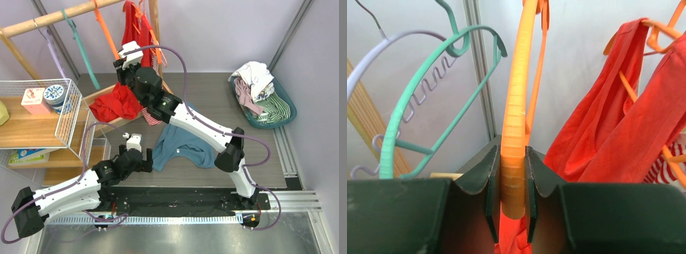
### Between the spot at (496, 105) and the spot at (605, 144), what's the distance (m)? Roughly is fine.
0.53 m

### how much further back is the spot at (575, 20) compared to the spot at (605, 144)
In m, please. Roughly is fine.
0.18 m

### Taking 0.3 m as the threshold, is the spot at (548, 99) beyond it from the camera? (yes/no)
Yes

### What is the distance between the camera and the spot at (620, 32) (m)? Roughly is fine.
0.36 m

### Are the camera and the spot at (466, 162) less than 0.4 m apart? (yes/no)
No

### Tell me the distance between the camera and the spot at (496, 105). In m, please. Roughly is fine.
0.77 m

### Where along the depth axis is the spot at (596, 173), counting from the camera (m)? Roughly is fine.
0.30 m

